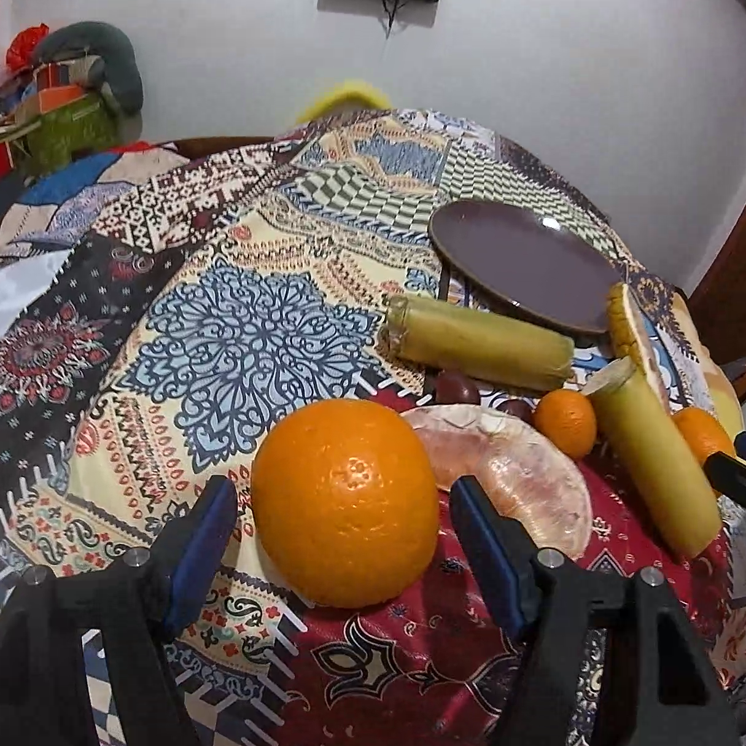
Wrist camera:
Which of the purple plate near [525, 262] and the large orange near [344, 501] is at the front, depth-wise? large orange
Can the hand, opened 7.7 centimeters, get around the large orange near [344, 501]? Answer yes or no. yes
